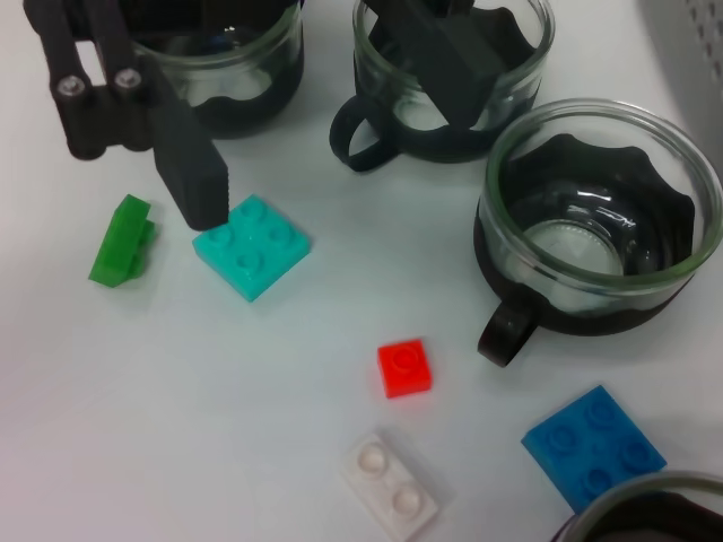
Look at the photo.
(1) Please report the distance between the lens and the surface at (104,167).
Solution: 11.2 inches
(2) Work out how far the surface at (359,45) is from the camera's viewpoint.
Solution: 9.9 inches
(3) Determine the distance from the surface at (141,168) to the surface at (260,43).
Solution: 3.0 inches
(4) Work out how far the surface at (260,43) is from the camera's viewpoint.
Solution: 10.0 inches
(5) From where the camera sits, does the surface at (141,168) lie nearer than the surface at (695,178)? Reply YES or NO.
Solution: NO
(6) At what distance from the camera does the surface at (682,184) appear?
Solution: 9.1 inches
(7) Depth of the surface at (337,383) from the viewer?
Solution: 9.3 inches
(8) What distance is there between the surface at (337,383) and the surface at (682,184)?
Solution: 5.3 inches
